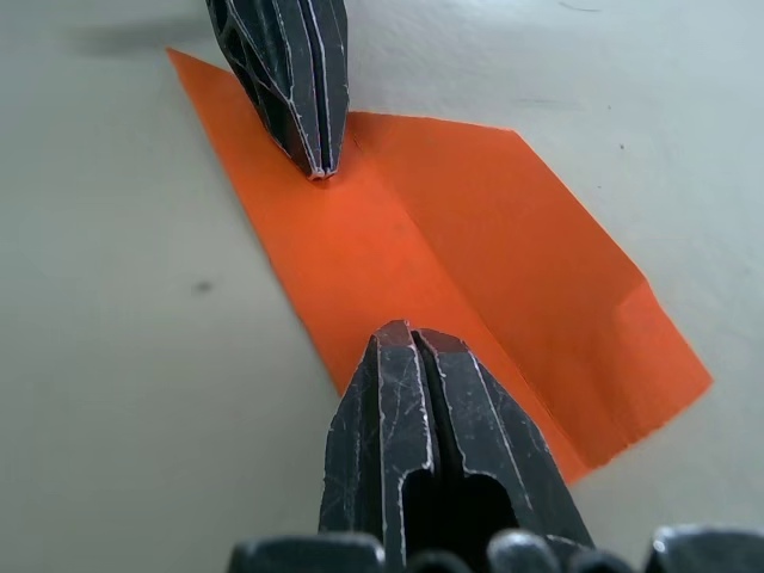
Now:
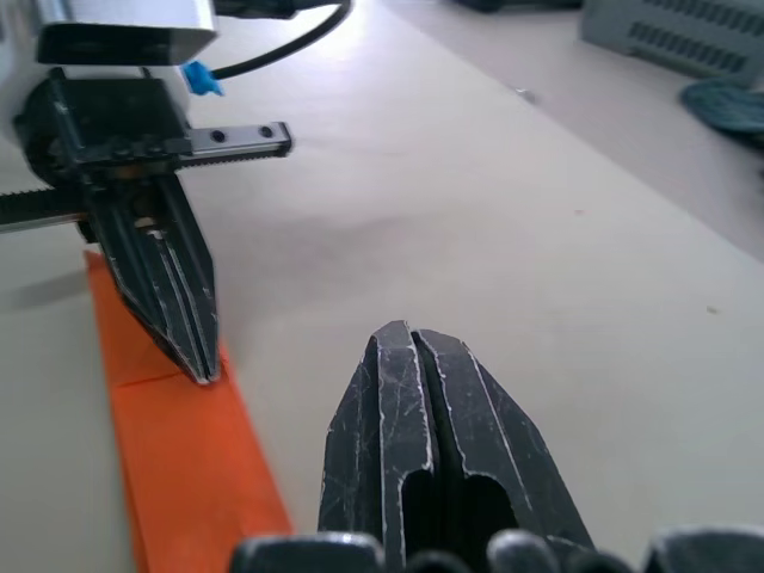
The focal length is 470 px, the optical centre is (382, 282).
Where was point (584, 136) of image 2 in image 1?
out of view
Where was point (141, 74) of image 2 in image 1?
out of view
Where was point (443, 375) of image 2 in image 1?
on the gripper
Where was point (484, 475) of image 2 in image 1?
on the gripper
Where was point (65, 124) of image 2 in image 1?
out of view
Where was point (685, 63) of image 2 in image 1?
out of view
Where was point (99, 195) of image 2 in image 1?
out of view
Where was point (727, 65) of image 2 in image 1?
out of view
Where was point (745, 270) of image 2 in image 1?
out of view
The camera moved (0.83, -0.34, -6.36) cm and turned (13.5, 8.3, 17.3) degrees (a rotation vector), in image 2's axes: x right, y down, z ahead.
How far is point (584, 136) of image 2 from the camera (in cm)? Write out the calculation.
Match in image 1: out of view, so can't triangulate
Estimated depth ≈ 34.1 cm
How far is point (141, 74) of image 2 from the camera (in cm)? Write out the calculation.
Match in image 1: out of view, so can't triangulate
Estimated depth ≈ 15.8 cm
